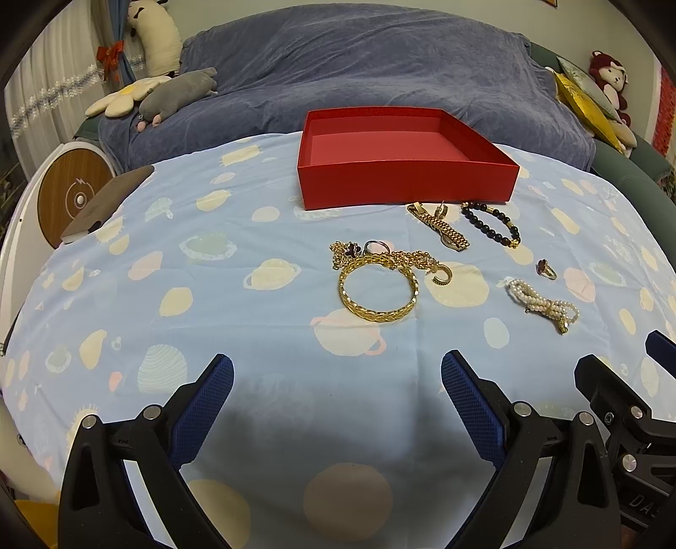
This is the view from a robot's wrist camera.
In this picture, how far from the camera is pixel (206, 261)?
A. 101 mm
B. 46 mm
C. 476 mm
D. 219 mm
D

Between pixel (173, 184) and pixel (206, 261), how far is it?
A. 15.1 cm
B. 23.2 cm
B

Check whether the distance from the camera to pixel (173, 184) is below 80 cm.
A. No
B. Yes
B

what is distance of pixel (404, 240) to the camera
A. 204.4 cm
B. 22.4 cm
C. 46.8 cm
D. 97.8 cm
B

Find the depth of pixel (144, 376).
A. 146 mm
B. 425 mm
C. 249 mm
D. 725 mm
A

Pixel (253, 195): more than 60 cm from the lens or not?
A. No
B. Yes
A

